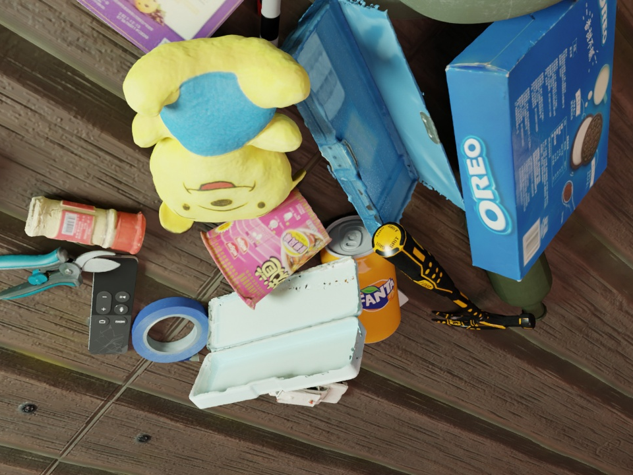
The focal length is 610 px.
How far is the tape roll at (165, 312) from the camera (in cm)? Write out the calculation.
Edge pixels: (131, 329), (208, 329)
Real size across the view: about 9.1 cm
Size in pixels = 208 - 131 = 77 px
Distance = focal length * real size / size in pixels = 610 * 9.1 / 77 = 72.1 cm
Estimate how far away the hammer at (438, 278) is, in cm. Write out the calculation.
Edge pixels: (380, 226), (532, 328)
Real size across the view: about 20.9 cm
Size in pixels = sqrt((532 - 380)^2 + (328 - 226)^2) = 183 px
Distance = focal length * real size / size in pixels = 610 * 20.9 / 183 = 69.7 cm
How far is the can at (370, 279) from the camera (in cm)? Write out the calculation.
Edge pixels: (334, 221), (393, 333)
Real size across the view: about 14.5 cm
Size in pixels = sqrt((393 - 334)^2 + (333 - 221)^2) = 127 px
Distance = focal length * real size / size in pixels = 610 * 14.5 / 127 = 69.6 cm
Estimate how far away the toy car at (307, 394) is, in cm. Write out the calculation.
Edge pixels: (276, 399), (347, 388)
Real size across the view: about 10.0 cm
Size in pixels = sqrt((347 - 276)^2 + (399 - 388)^2) = 72 px
Distance = focal length * real size / size in pixels = 610 * 10.0 / 72 = 84.7 cm
